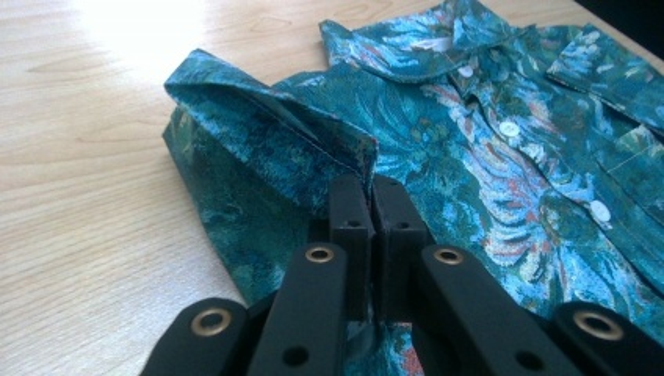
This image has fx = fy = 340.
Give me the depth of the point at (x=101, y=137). 16.2 cm
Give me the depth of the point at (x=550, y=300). 15.6 cm
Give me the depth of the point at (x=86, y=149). 15.7 cm
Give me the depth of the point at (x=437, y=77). 21.4 cm
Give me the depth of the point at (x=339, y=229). 8.0 cm
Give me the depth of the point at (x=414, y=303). 7.9 cm
